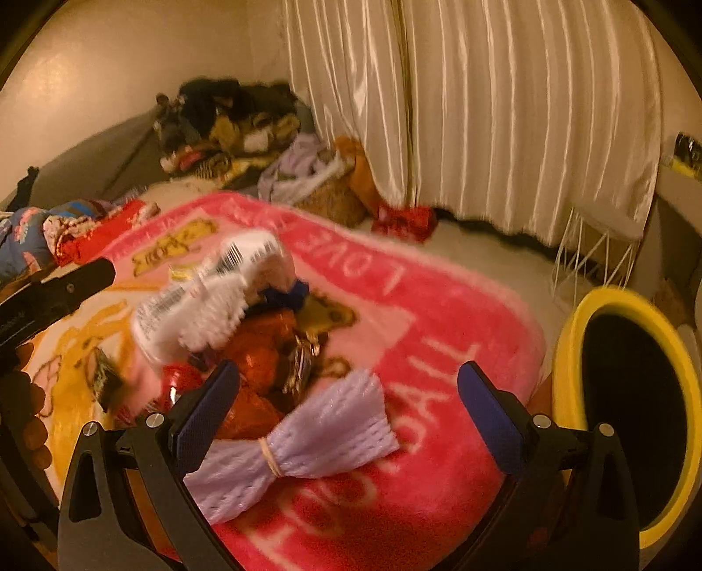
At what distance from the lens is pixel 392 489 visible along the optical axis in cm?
13.8

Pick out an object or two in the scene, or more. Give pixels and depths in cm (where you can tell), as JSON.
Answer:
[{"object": "lilac foam net", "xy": [308, 442]}, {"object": "pink blanket", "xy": [438, 316], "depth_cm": 25.7}, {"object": "yellow-rimmed bin", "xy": [565, 351], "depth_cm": 14.7}]

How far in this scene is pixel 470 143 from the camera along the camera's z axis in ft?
3.46

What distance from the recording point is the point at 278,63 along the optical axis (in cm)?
143.3

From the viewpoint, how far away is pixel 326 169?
130.5 centimetres

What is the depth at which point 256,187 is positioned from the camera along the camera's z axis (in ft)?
4.93

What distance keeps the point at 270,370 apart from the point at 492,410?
157 millimetres

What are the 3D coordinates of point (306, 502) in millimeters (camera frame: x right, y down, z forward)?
(-27, 135, 129)

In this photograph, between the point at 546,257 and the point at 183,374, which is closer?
the point at 183,374

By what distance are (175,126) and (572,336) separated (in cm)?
187.5

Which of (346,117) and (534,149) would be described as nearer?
(534,149)

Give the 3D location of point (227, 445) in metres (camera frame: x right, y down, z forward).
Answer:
(-0.068, 0.086, 0.120)

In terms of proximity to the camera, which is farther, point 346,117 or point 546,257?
point 346,117

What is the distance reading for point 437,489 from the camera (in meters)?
0.14

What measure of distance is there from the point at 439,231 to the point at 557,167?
2.503ft

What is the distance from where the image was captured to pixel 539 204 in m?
0.98

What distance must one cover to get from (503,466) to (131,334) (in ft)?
1.15

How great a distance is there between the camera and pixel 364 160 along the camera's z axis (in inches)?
51.29
